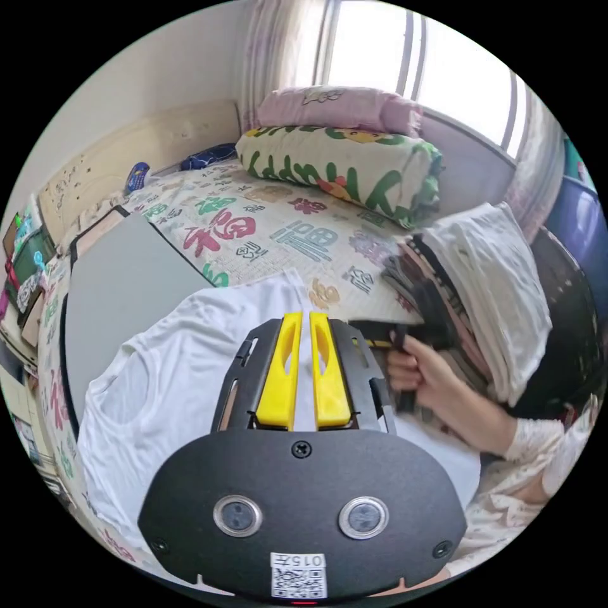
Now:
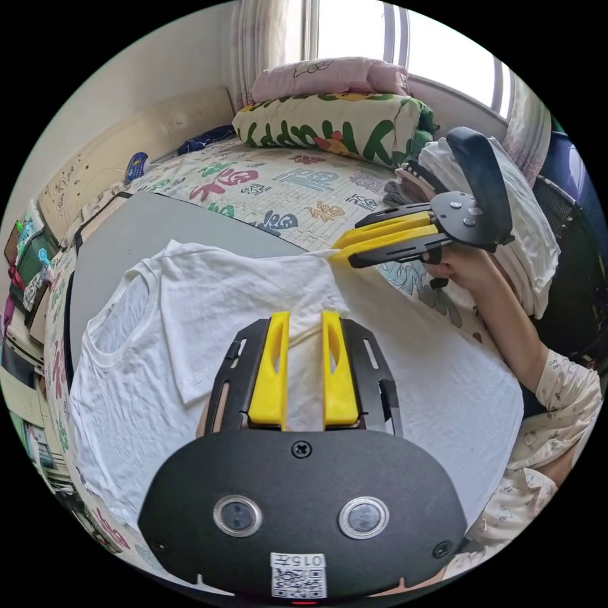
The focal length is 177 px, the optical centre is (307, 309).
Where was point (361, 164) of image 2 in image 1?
[362, 213]
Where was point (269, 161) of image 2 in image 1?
[268, 203]
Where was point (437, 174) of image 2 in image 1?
[440, 260]
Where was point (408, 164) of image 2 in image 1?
[412, 239]
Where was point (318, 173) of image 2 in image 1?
[317, 231]
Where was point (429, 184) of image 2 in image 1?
[430, 265]
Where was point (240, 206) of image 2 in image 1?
[234, 277]
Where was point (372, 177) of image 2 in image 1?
[372, 237]
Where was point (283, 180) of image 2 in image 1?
[280, 241]
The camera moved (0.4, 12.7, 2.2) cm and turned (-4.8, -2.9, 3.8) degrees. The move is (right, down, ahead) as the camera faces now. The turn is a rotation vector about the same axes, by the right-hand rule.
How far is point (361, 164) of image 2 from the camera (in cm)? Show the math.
Same point in image 1: (362, 213)
Lens distortion: too large to triangulate
Depth: about 48.9 cm
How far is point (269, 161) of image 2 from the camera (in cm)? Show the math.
Same point in image 1: (268, 203)
Lens distortion: too large to triangulate
Depth: about 48.3 cm
